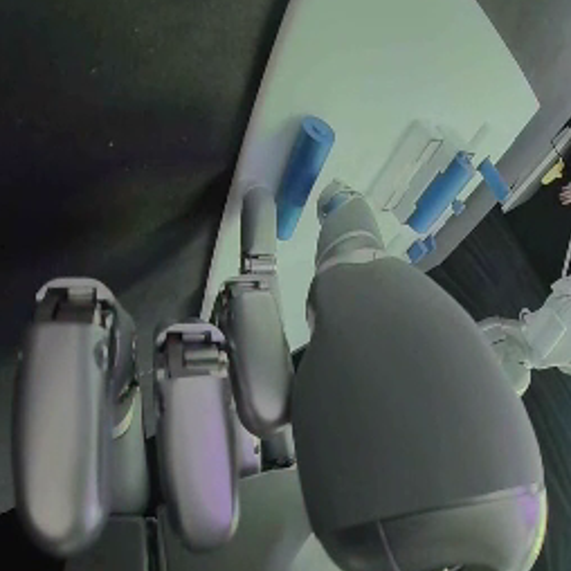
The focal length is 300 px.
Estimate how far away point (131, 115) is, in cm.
7.0
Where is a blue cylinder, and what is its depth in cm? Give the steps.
Position in the image: (443, 187)
Edges: (412, 228), (468, 158)
Apparent size = √((468 - 412)² + (228 - 158)²) = 90 px
True size ≈ 5.9 cm
Depth = focal length × true size / apparent size = 300 × 5.9 / 90 = 19.7 cm
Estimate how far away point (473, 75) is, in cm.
15.4
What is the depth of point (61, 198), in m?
0.070
